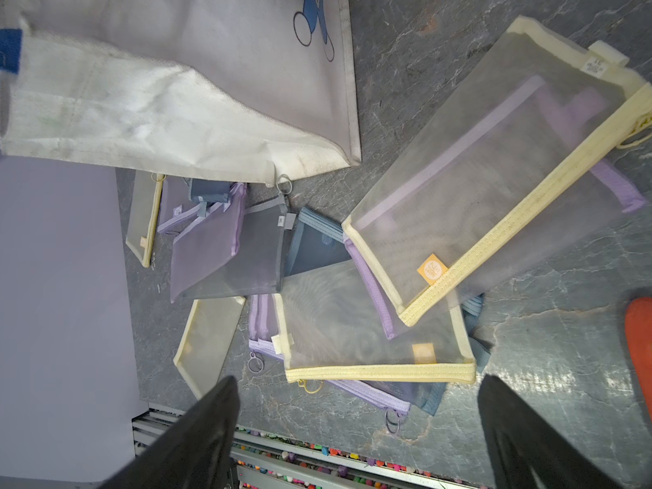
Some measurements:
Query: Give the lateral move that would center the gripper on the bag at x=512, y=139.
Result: right 11.8 cm
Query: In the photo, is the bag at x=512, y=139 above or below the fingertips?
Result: above
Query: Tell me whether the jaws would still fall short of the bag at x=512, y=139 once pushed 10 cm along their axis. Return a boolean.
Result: true
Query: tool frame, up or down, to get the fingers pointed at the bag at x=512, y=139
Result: up
